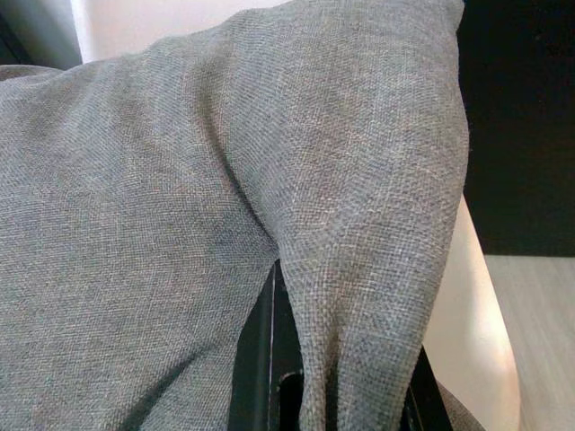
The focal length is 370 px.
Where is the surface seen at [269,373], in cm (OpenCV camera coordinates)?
(-0.3, 2.8, 6.3)

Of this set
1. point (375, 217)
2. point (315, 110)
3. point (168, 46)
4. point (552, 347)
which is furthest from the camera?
point (552, 347)

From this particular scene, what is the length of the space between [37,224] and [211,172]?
0.055 meters

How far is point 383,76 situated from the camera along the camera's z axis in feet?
0.322

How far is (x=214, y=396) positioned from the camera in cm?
9.2

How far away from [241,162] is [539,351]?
82.6 centimetres

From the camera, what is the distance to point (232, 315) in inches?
4.04

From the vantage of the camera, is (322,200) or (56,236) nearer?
(322,200)

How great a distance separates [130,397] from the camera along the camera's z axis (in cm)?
9.2

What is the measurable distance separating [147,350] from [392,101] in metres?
0.091

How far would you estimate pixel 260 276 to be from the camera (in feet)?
0.352

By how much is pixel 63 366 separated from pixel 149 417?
2.7 cm

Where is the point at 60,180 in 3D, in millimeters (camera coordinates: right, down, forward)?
(-72, -10, 115)

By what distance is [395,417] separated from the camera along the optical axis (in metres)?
0.060

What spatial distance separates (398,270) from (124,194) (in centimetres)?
8.4

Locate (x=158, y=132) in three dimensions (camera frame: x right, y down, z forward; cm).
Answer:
(-4.2, -2.6, 11.8)

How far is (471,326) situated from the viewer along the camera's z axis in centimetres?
27.3

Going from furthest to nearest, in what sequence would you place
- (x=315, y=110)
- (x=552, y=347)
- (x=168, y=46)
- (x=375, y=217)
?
(x=552, y=347)
(x=168, y=46)
(x=315, y=110)
(x=375, y=217)

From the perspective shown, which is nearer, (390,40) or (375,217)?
(375,217)

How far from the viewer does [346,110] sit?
0.306 ft

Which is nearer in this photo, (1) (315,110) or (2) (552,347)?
(1) (315,110)

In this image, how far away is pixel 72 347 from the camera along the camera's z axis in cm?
9.7

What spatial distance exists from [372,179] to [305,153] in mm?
19
